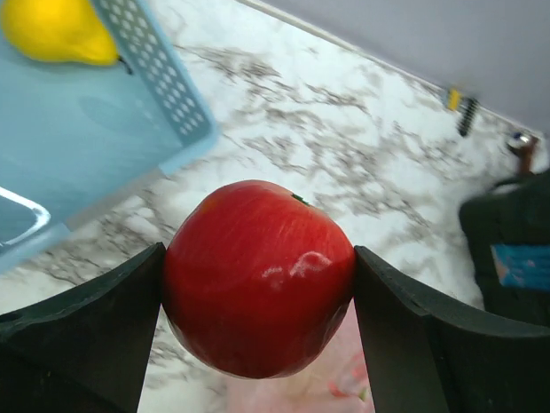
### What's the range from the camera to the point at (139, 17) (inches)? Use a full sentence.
In this image, the depth of the point at (139, 17) is roughly 11.4 in.

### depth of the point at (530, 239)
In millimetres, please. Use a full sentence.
The z-distance from the camera to the point at (530, 239) is 476 mm.

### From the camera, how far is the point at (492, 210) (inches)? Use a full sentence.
In this image, the depth of the point at (492, 210) is roughly 20.7 in.

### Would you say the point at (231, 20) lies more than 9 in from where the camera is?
Yep

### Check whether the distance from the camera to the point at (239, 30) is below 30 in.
Yep

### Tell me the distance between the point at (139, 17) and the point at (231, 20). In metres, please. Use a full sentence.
The distance separating the point at (139, 17) and the point at (231, 20) is roughly 0.146 m.

